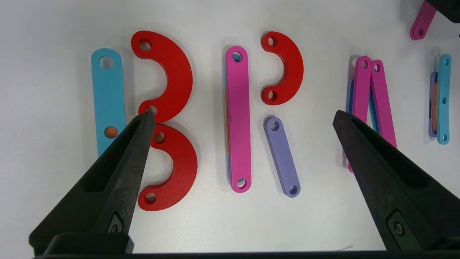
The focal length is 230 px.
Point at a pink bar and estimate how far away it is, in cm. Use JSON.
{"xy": [237, 67], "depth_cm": 20.4}
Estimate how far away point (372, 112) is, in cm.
27.4
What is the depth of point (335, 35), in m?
0.248
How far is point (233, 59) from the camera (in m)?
0.203
